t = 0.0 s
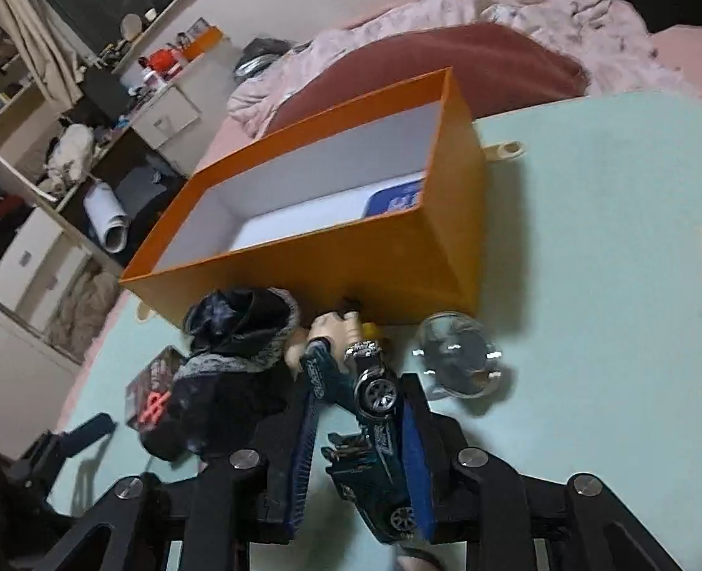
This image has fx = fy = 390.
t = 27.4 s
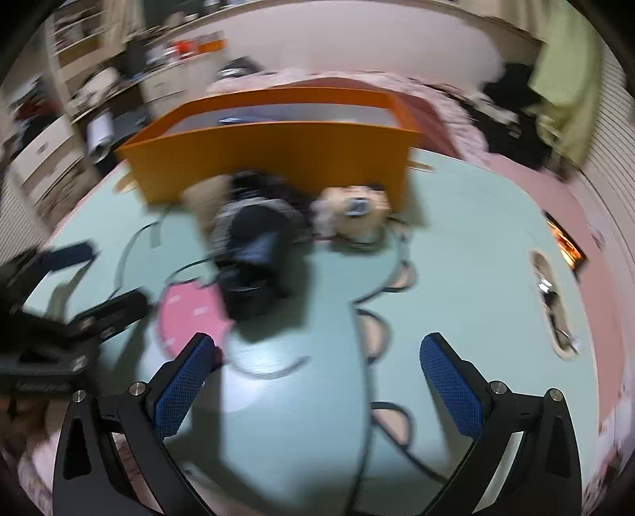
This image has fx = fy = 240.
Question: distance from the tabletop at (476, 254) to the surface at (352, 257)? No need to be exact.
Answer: Approx. 0.10 m.

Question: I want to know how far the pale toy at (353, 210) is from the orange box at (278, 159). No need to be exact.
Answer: Approx. 0.06 m.

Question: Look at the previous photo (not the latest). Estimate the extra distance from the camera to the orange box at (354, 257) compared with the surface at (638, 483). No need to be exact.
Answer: Approx. 0.07 m.

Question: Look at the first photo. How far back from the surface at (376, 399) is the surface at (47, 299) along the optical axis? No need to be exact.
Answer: Approx. 1.35 m.

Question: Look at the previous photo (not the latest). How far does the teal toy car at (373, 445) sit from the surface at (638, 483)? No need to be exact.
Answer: Approx. 0.10 m.

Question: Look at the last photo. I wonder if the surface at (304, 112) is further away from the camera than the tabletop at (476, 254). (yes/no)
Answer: Yes.

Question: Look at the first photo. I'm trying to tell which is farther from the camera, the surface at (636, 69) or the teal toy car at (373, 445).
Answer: The surface at (636, 69).

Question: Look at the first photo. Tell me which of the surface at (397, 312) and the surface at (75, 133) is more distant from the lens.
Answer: The surface at (75, 133).

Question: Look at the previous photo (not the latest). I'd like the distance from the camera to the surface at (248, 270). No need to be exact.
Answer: Approx. 0.20 m.

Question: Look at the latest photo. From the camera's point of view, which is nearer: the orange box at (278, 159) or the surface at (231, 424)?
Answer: The surface at (231, 424).

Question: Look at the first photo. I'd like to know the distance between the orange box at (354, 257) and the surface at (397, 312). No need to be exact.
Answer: Approx. 0.04 m.

